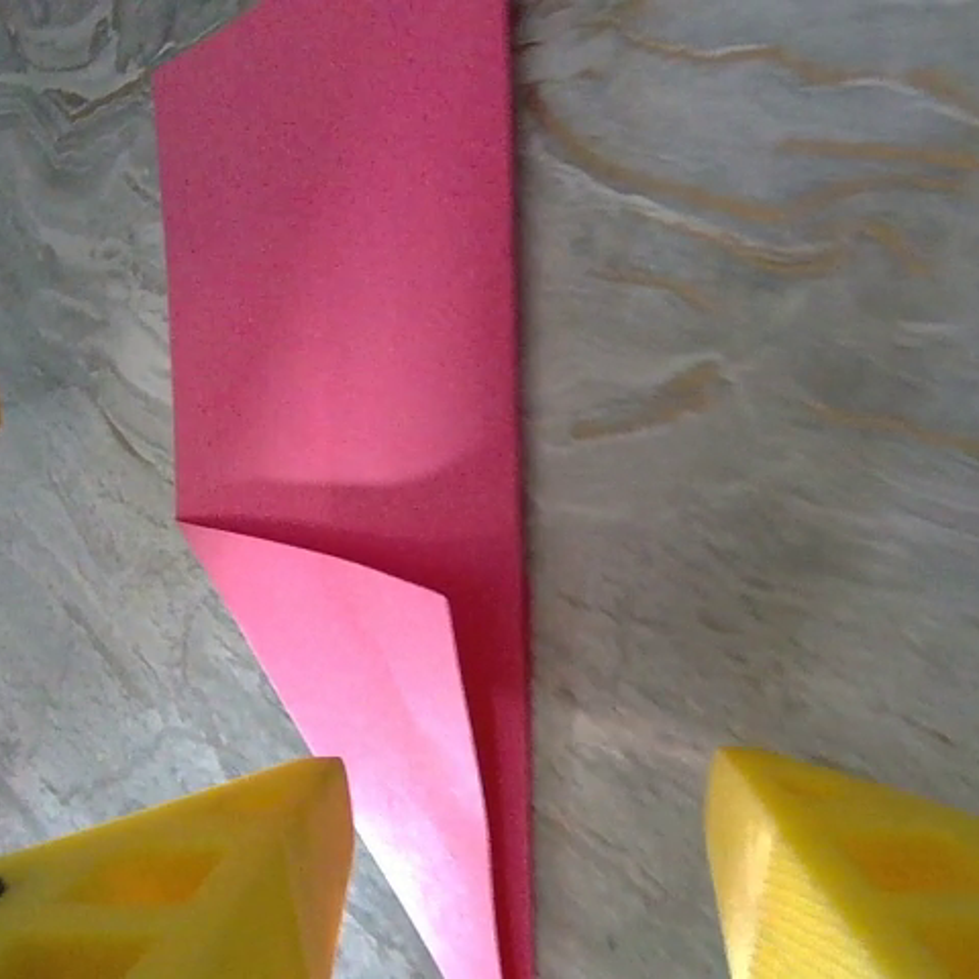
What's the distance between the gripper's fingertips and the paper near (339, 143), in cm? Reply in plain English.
The paper near (339, 143) sits 11 centimeters from the gripper's fingertips.

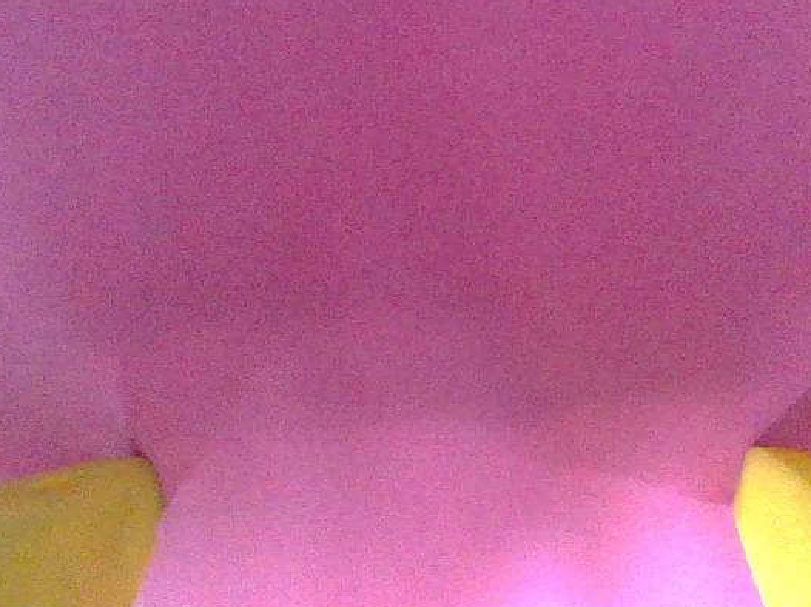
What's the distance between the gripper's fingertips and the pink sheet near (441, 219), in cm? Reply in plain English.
The pink sheet near (441, 219) sits 5 centimeters from the gripper's fingertips.

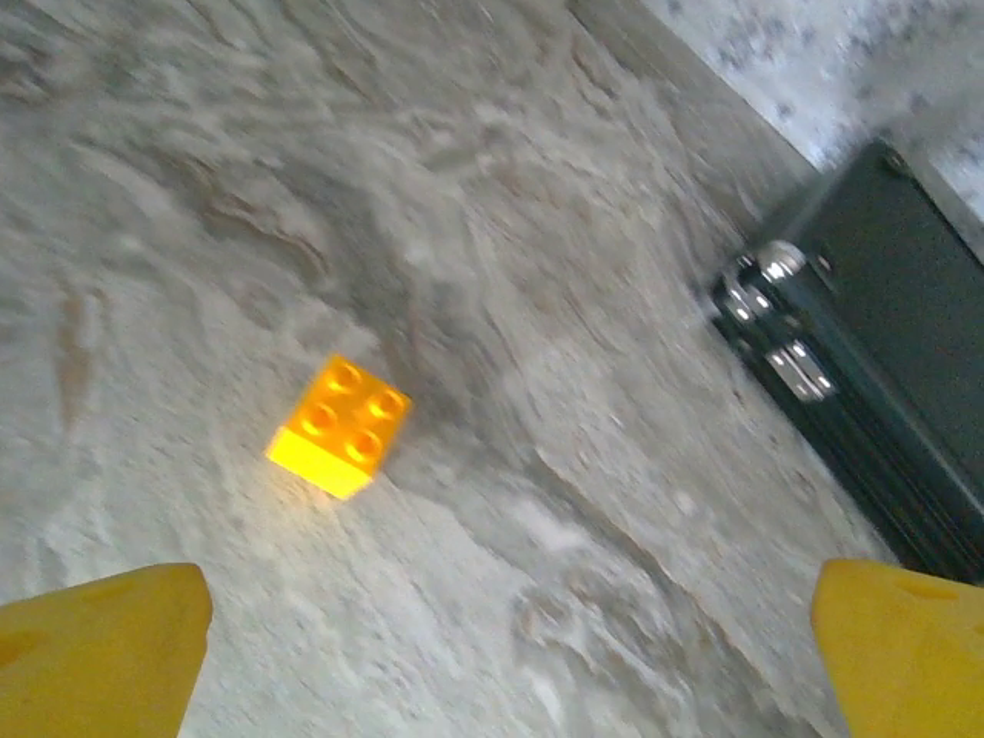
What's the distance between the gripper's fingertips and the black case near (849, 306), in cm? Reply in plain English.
The black case near (849, 306) sits 30 centimeters from the gripper's fingertips.

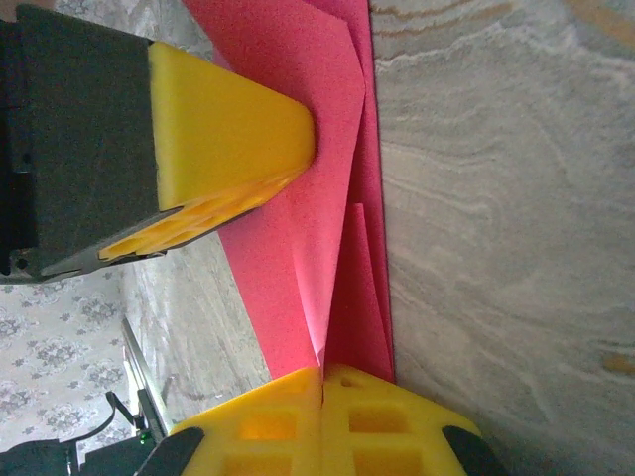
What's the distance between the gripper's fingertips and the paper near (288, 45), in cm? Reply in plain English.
The paper near (288, 45) sits 9 centimeters from the gripper's fingertips.

